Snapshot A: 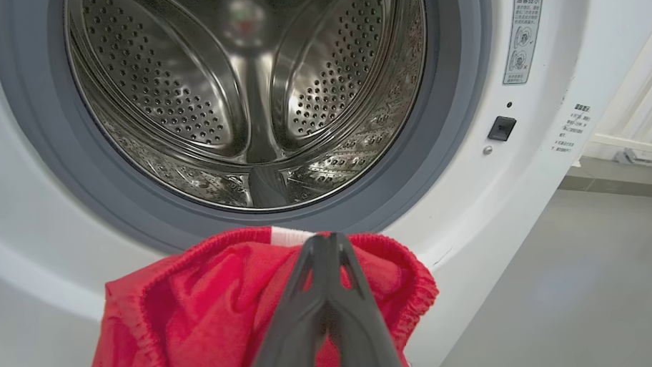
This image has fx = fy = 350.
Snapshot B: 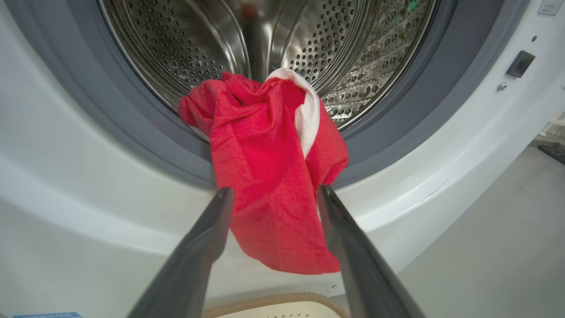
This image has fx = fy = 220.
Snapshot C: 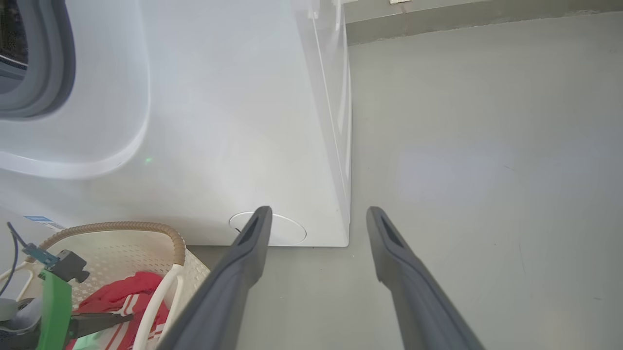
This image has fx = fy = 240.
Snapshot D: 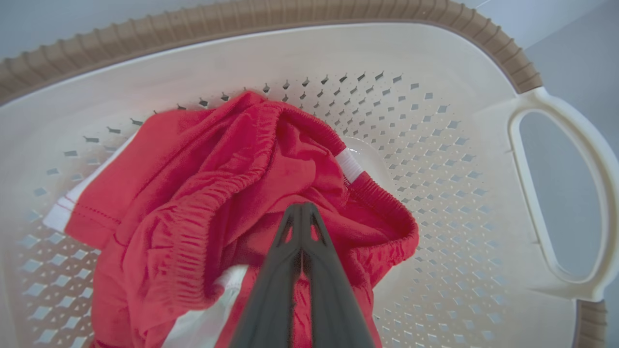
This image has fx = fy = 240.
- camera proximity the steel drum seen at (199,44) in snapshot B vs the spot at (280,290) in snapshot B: the spot at (280,290) in snapshot B
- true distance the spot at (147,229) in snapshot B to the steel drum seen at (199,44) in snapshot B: 36.1 cm
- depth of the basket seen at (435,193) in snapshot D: 17.4 cm
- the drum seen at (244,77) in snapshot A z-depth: 55.8 cm
